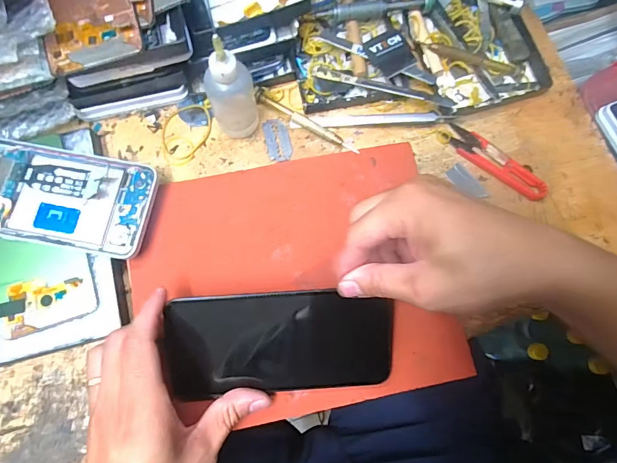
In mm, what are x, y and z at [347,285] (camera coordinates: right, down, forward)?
(27, 37, 255)

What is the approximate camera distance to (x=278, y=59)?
347 millimetres

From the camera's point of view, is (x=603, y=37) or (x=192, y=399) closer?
(x=192, y=399)

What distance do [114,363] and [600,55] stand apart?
61.6 centimetres

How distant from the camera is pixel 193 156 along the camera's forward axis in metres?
0.33

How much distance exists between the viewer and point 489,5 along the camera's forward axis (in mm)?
358

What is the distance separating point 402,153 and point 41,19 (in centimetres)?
28.4

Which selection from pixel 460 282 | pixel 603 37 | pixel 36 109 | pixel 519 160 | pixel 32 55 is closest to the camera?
pixel 460 282

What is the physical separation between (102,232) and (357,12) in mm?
290

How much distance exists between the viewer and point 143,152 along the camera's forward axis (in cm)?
33.4

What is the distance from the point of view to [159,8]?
0.919 ft

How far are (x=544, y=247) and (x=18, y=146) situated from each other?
1.265 feet

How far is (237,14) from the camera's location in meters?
0.32

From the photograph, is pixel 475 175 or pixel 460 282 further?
pixel 475 175

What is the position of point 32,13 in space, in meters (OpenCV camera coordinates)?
(-0.185, -0.146, 0.251)

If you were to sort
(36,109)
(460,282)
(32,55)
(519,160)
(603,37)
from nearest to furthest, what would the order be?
1. (460,282)
2. (32,55)
3. (36,109)
4. (519,160)
5. (603,37)

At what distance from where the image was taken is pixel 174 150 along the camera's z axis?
1.100 feet

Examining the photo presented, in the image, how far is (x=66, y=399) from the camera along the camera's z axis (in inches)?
11.27

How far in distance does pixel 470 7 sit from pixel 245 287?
34.2 centimetres

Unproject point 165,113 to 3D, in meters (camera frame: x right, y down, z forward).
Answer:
(-0.130, -0.107, 0.342)

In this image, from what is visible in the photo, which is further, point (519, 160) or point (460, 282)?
point (519, 160)

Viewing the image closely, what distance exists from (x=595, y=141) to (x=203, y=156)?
35.8 cm

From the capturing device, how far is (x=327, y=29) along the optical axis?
0.36 m
